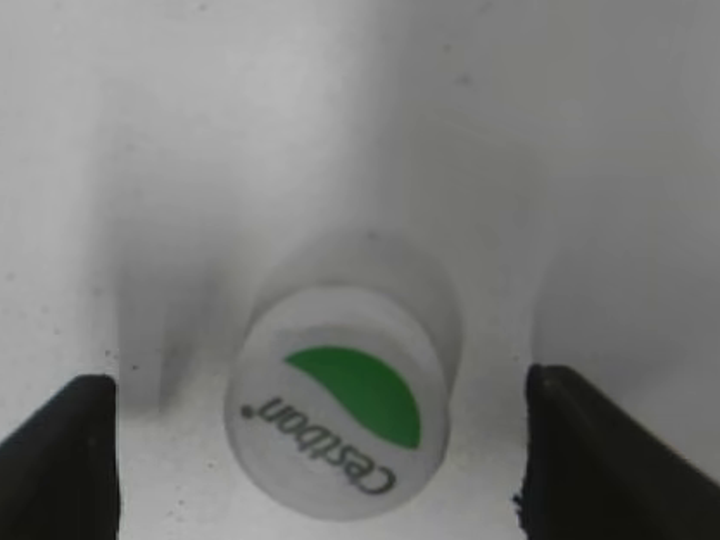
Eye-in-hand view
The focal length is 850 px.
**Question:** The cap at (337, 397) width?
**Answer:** It's about 3cm across.

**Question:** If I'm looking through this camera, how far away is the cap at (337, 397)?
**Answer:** That's 11cm.

